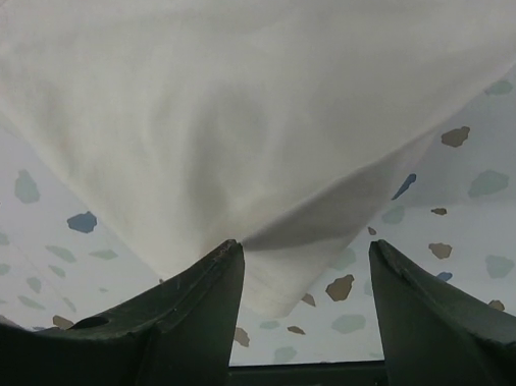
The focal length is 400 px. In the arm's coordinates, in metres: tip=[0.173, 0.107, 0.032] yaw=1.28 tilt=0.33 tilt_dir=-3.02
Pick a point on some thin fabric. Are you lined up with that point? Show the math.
Thin fabric: at (252, 97)
Going straight down, the gripper lands at: (312, 215)
Offset right in the picture: about -0.023 m
Offset up in the picture: about 0.049 m
Picture right, in the arm's axes = (cos(yaw), sin(yaw)) = (cos(1.28), sin(1.28)) = (0.287, 0.958)
Picture up, in the arm's axes = (-sin(yaw), cos(yaw)) = (-0.958, 0.287)
Move = offset right * picture right + offset up * picture up = -0.023 * (0.287, 0.958) + 0.049 * (-0.958, 0.287) = (-0.054, -0.008) m
New position = tip + move = (0.173, 0.107) + (-0.054, -0.008) = (0.119, 0.099) m
Length of the move = sqrt((-0.054)^2 + (-0.008)^2) = 0.055 m
Lined up (within 0.02 m)? 0.055 >= 0.02, so no
